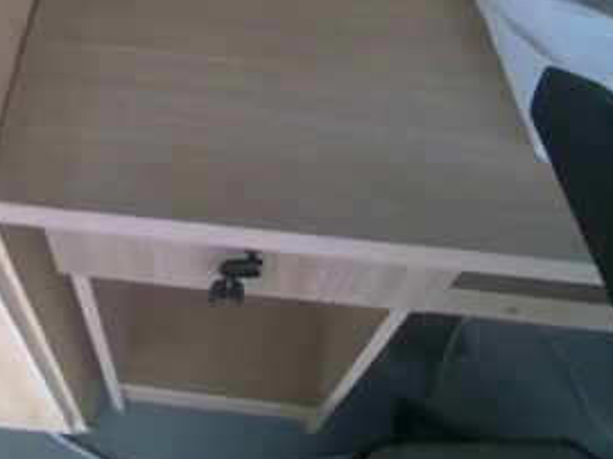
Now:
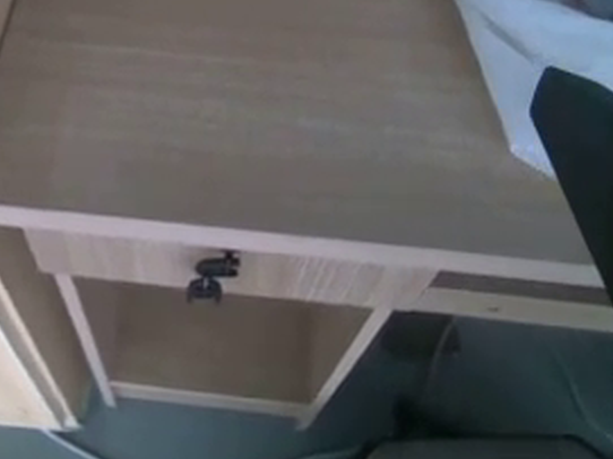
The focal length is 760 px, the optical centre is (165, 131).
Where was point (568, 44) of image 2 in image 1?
[593, 45]
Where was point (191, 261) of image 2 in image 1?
[213, 262]
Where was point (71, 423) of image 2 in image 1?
[80, 427]
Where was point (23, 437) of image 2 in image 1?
[31, 440]
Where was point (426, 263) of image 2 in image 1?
[449, 264]
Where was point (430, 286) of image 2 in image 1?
[451, 287]
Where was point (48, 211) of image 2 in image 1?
[69, 211]
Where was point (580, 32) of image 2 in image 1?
[605, 34]
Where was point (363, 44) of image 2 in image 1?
[384, 46]
